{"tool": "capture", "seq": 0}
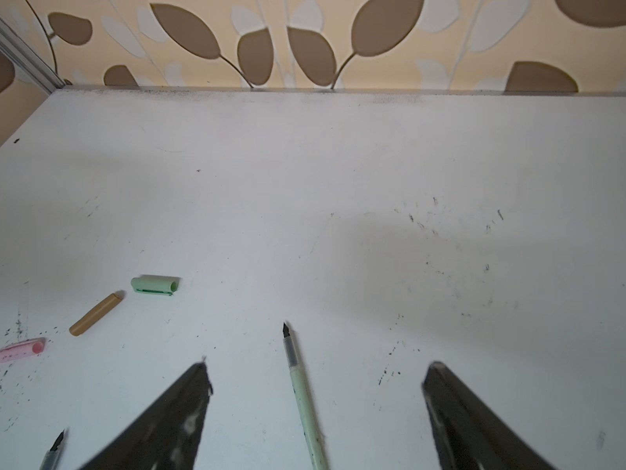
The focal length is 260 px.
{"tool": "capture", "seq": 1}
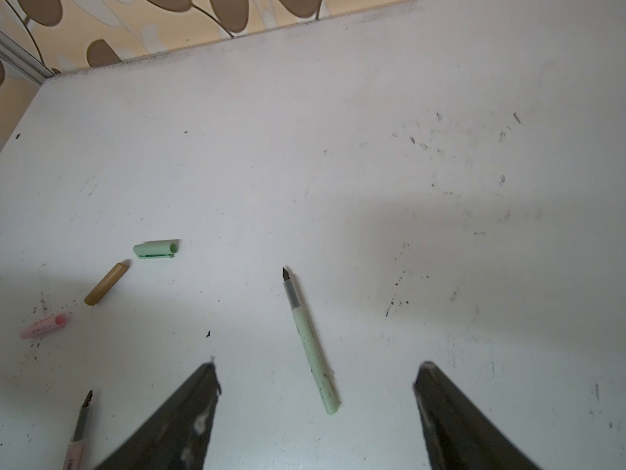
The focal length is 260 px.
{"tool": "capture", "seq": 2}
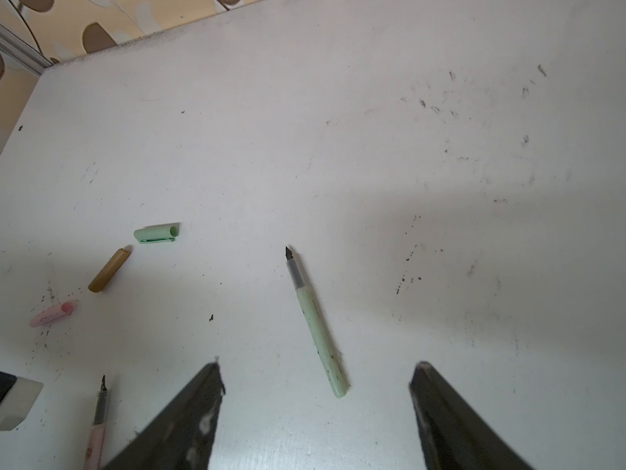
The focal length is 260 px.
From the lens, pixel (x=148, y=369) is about 27.0 cm away.
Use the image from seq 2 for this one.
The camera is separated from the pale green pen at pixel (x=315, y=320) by 22.0 cm.
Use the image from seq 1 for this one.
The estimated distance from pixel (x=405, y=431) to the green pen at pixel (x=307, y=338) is 9.7 cm.
